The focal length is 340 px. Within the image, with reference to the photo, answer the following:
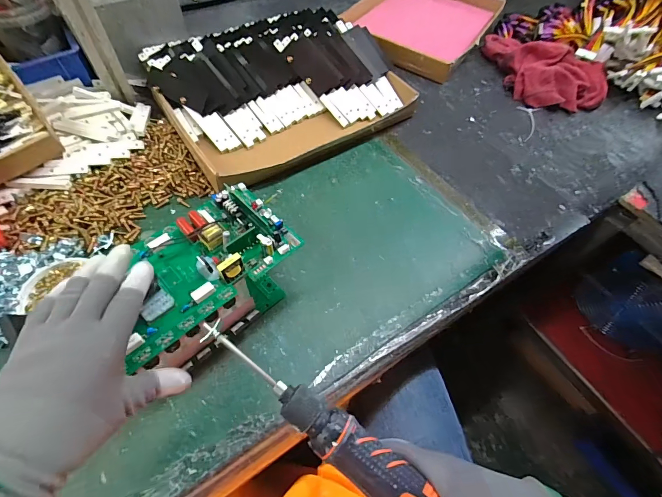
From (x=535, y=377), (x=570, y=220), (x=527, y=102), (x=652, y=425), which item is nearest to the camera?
(x=570, y=220)

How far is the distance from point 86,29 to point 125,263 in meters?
0.46

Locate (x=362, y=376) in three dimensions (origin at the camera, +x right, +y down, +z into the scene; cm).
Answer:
(3.9, 15.6, 41.7)

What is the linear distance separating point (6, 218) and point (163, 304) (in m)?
0.33

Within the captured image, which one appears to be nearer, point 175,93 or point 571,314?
point 175,93

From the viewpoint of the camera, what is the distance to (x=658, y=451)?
2.478 ft

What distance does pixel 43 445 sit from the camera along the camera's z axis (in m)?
0.21

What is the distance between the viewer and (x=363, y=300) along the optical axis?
46.4 cm

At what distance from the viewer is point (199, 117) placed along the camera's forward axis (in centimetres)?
59.0

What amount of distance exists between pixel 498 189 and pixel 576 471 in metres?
1.03

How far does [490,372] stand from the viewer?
115.5 cm

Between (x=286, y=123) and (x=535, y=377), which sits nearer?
(x=286, y=123)

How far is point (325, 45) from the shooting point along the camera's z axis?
25.59 inches

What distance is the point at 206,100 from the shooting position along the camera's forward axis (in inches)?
23.33

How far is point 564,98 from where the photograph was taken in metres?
0.70

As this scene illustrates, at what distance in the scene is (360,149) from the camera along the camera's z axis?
0.62 metres

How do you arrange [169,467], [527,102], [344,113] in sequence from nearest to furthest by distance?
[169,467] → [344,113] → [527,102]

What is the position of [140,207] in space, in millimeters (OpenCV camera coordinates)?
(-290, -63, 519)

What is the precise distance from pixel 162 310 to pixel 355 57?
576mm

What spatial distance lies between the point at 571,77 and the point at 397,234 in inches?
20.92

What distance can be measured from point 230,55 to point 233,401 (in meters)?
0.60

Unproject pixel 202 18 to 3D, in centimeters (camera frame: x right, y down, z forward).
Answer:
(-33.7, -60.5, 89.6)

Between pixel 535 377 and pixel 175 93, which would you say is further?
pixel 535 377
